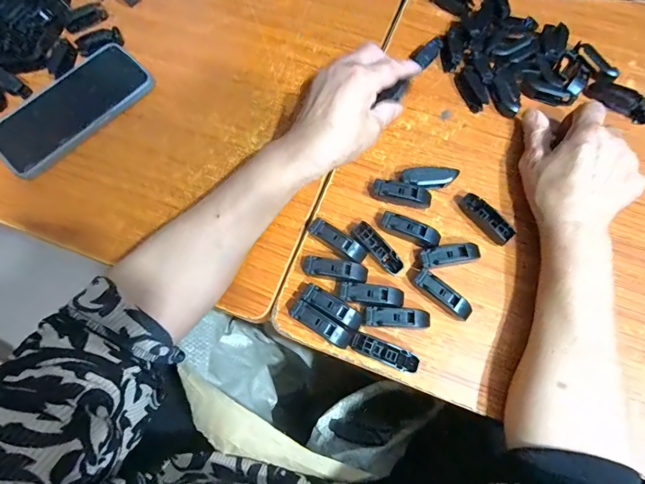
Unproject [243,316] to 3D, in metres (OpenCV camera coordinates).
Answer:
(-0.069, 0.065, 0.330)

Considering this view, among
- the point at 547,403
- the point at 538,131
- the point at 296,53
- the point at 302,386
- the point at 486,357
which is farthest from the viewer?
the point at 302,386

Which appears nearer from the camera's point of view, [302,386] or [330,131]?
[330,131]

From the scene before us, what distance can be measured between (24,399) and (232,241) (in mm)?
159

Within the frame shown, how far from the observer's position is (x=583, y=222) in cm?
29.6

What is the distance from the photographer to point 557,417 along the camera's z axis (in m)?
0.252

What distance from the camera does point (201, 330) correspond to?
0.411 meters

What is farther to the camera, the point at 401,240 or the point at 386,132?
the point at 386,132

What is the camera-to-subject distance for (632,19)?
0.417m

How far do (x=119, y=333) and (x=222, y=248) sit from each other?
9.4 centimetres

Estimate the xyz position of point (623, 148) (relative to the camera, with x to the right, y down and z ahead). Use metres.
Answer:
(0.251, -0.078, 0.298)

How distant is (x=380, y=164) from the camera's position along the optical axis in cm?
36.7

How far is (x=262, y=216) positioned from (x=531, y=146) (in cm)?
25.8

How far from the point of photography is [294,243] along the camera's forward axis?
0.346 m

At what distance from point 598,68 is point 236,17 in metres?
0.408

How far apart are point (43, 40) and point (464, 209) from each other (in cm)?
49.1

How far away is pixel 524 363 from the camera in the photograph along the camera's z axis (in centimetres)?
28.8

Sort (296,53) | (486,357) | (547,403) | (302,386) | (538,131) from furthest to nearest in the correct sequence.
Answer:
(302,386)
(296,53)
(538,131)
(486,357)
(547,403)

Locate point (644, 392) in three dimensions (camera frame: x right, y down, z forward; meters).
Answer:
(0.268, 0.125, 0.297)

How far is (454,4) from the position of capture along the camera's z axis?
0.429 meters

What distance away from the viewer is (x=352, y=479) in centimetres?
36.8

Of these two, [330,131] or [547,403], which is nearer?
[547,403]

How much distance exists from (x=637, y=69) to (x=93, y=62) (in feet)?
1.974
